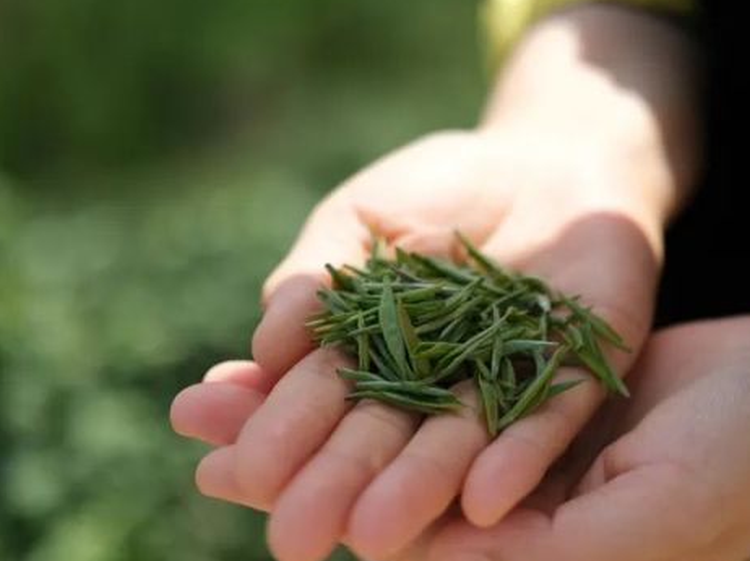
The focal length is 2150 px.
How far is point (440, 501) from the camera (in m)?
0.525
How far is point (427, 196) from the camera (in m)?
0.631
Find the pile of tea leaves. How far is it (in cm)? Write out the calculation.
Pixel: (460, 333)
Endpoints: (314, 316), (625, 349)
Span in pixels = sqrt((625 - 314)**2 + (349 - 316)**2) = 313 px
Real span ~ 8.6 cm
Depth = focal length * real span / span in pixels = 2150 * 8.6 / 313 = 59.1 cm
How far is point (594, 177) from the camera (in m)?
0.652
